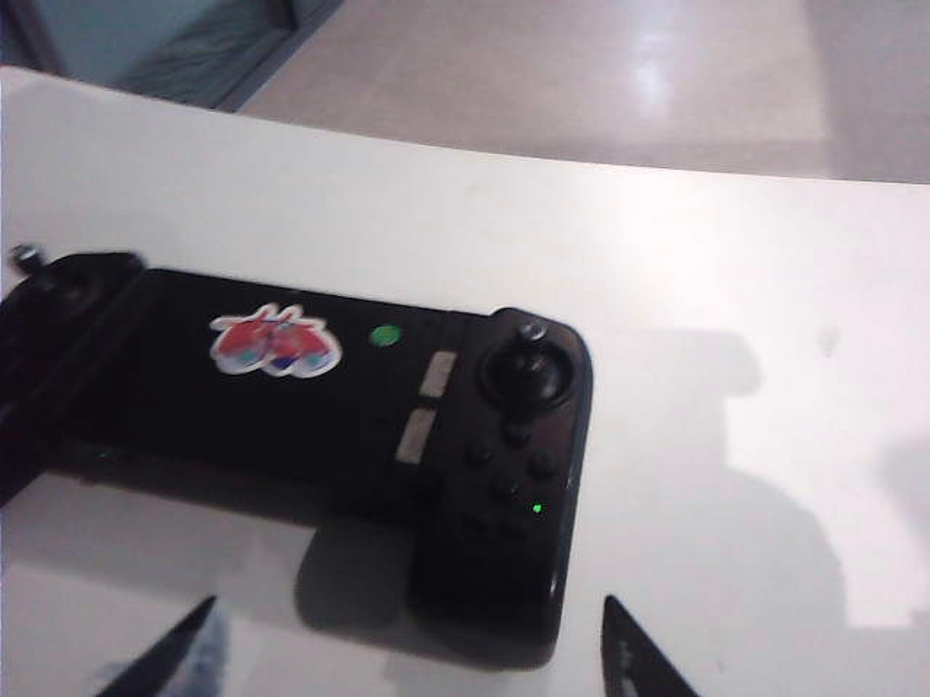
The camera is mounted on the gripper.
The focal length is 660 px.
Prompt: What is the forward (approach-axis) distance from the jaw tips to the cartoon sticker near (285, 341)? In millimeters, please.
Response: 133 mm

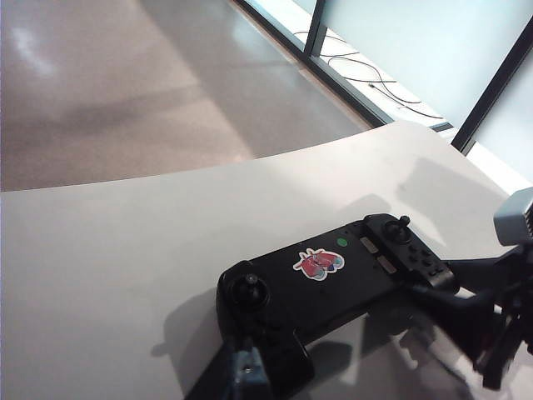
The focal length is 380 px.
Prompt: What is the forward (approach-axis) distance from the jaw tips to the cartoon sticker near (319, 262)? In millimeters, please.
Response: 217 mm

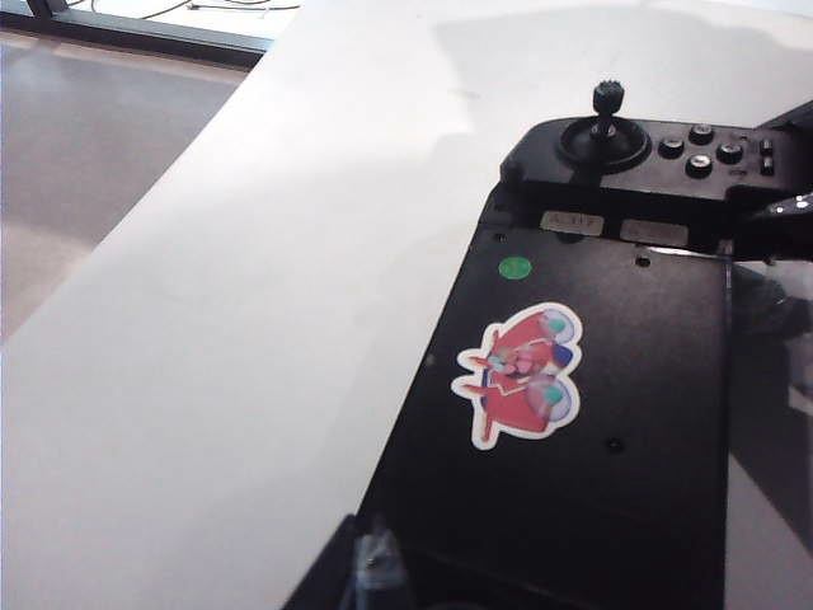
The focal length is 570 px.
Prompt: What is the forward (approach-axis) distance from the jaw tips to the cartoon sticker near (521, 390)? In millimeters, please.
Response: 59 mm

